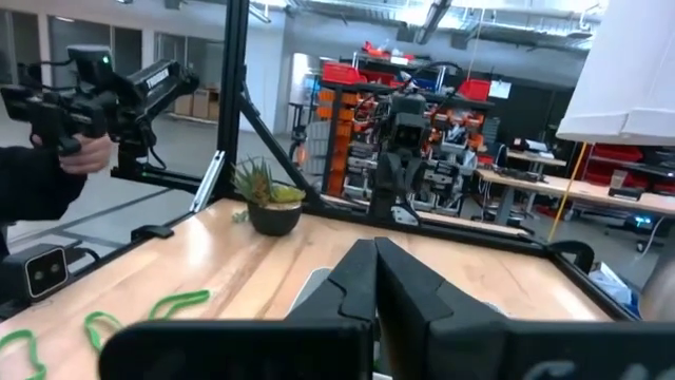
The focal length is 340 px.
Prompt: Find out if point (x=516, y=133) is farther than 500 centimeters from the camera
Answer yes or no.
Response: no

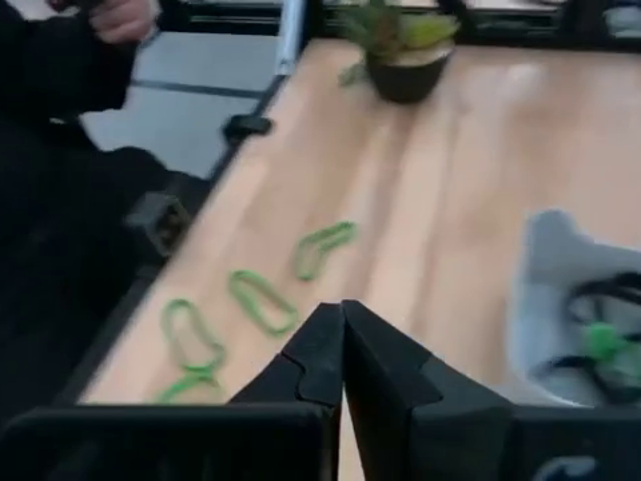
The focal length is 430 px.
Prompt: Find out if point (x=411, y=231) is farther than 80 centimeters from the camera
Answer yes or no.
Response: no

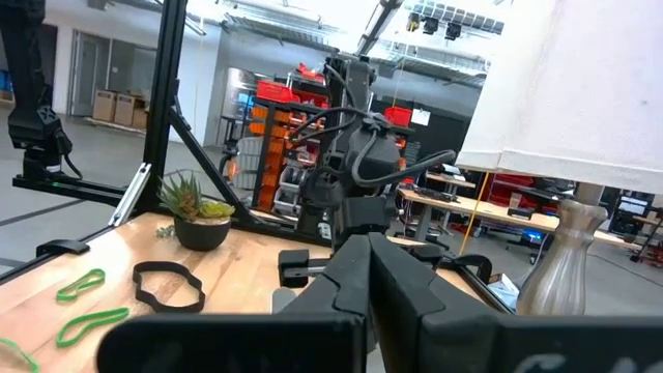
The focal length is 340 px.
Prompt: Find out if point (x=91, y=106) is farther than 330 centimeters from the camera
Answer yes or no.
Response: yes

